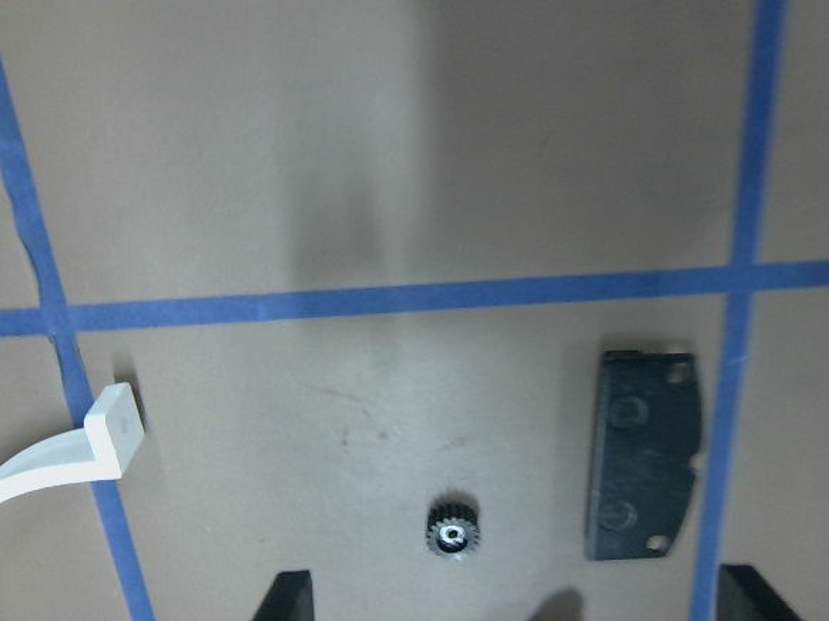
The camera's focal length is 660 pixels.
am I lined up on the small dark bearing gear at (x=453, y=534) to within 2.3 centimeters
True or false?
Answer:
false
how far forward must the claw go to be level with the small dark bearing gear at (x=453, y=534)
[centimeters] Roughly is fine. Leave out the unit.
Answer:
11
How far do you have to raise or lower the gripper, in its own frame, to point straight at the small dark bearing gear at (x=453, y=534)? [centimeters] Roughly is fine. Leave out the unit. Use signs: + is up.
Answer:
-4
